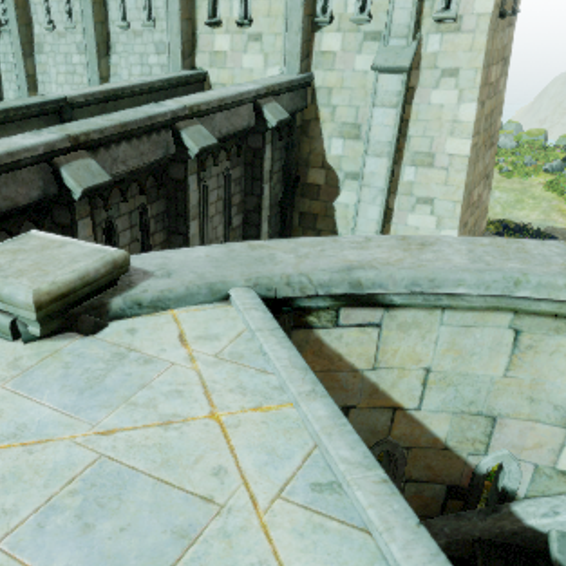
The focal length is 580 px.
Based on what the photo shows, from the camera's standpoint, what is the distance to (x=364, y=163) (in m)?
15.9

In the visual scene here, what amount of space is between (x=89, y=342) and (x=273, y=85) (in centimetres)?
1196

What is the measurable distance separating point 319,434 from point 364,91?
1438 centimetres

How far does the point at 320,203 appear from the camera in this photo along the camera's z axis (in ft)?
56.4

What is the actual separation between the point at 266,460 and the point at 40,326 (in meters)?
1.74

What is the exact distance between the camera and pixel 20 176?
8.17m

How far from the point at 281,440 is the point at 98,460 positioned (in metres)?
0.89

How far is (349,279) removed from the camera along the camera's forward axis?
4.40 metres

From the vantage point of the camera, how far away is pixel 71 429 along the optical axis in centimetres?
273

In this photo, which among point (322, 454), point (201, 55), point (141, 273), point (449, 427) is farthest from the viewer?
point (201, 55)

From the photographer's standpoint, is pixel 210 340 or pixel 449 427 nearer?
pixel 210 340

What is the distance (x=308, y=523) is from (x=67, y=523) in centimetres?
99

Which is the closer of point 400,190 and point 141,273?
point 141,273

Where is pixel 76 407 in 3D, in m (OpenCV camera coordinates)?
(-1.11, 0.67, 2.90)

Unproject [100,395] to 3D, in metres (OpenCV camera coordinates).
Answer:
(-1.01, 0.62, 3.02)

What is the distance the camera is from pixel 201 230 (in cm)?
1253

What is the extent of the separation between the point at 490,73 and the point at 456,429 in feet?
41.5

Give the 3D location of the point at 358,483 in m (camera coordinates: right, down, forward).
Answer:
(0.30, 0.85, 2.42)

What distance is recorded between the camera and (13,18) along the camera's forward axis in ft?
63.4

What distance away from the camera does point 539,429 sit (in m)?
5.06

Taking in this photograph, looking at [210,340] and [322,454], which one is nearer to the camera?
[322,454]

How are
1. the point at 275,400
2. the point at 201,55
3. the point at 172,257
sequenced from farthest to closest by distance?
the point at 201,55, the point at 172,257, the point at 275,400

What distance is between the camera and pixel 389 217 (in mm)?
16507
